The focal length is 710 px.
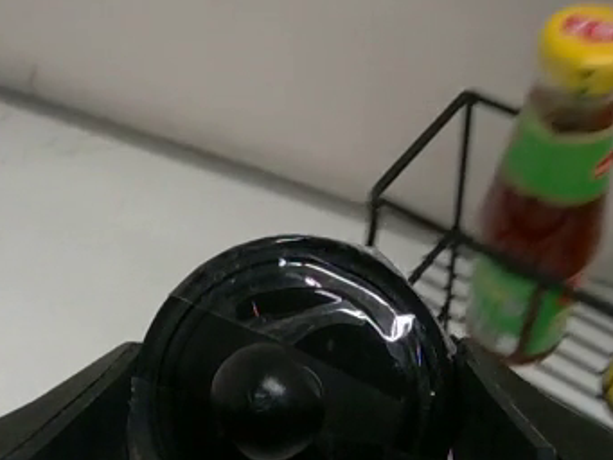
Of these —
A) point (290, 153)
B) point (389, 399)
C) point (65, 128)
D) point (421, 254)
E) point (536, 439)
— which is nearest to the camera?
point (536, 439)

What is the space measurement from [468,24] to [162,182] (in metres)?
0.331

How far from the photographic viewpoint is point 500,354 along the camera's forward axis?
0.351 meters

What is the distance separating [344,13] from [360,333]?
15.94 inches

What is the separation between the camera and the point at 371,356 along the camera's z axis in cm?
13.1

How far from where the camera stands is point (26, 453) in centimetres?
8.7

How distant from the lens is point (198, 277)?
139 mm

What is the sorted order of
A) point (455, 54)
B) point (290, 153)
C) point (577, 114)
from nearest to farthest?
1. point (577, 114)
2. point (455, 54)
3. point (290, 153)

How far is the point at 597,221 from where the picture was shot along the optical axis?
10.90 inches

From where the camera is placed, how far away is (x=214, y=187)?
660 millimetres

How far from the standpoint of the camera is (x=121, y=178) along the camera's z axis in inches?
26.70

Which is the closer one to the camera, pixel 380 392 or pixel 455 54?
pixel 380 392

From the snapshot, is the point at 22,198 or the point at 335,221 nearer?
the point at 335,221

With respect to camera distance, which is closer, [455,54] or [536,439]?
[536,439]

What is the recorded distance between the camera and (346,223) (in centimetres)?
61.9

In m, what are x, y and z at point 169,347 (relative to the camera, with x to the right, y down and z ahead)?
(-0.026, 0.022, 0.134)

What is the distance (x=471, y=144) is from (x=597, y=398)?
20.3cm

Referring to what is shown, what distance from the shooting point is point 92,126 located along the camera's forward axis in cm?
73.2

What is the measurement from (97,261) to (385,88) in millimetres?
285

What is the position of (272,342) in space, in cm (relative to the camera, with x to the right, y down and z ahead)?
(-0.6, 2.1, 13.2)

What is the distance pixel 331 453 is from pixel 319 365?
0.053 feet

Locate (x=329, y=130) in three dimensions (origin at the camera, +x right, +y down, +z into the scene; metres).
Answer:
(0.020, -0.082, 0.594)

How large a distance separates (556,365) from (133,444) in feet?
1.451
